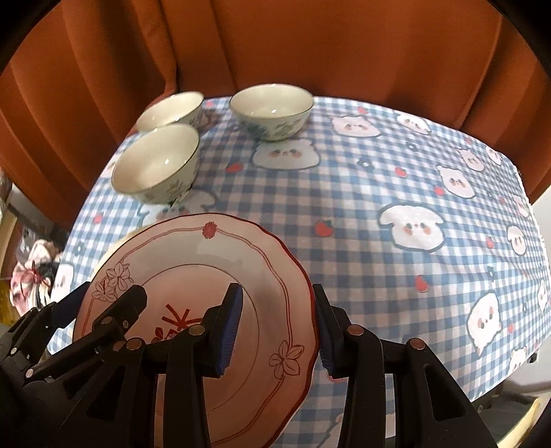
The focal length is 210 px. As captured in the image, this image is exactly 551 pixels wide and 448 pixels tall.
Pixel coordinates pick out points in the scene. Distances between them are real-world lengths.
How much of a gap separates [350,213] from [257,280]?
17.1 cm

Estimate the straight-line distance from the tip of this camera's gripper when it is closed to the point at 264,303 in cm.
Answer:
0.9

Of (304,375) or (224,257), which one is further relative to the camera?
(224,257)

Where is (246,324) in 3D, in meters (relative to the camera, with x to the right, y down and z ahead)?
(-0.018, 0.058, 0.131)

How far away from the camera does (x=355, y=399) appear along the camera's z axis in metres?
0.044

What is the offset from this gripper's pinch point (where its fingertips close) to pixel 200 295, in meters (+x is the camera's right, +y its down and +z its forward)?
(-0.055, 0.006, 0.016)

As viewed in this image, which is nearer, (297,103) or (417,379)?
(417,379)

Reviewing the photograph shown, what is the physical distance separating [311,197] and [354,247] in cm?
8.4

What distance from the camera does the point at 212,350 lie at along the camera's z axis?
0.068 metres

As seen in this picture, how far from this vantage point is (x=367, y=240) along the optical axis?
0.236 m

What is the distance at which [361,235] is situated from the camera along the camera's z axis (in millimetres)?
240

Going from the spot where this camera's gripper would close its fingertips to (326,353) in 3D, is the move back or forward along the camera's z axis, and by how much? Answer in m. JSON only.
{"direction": "back", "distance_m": 0.054}

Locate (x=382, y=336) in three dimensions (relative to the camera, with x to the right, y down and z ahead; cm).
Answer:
(11.3, 10.5, 18.4)

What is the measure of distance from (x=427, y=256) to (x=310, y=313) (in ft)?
0.722

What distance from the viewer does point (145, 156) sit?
0.810ft

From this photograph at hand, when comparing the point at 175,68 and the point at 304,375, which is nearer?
the point at 304,375

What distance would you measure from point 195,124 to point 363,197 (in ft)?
0.930

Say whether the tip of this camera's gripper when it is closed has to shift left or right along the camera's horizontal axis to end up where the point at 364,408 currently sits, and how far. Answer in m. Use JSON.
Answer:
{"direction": "right", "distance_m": 0.024}

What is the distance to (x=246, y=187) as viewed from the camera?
0.906 ft

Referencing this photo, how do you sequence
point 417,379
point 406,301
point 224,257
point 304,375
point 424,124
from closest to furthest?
point 417,379, point 304,375, point 224,257, point 406,301, point 424,124

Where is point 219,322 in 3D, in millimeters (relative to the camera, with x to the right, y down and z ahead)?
(-23, 36, 82)

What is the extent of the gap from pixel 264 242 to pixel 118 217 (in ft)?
0.874

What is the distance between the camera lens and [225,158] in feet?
1.001

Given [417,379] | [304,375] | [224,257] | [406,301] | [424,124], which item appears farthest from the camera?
[424,124]

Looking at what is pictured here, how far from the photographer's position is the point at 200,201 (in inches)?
10.57

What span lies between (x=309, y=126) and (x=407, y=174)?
190mm

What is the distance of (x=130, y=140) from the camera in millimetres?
359
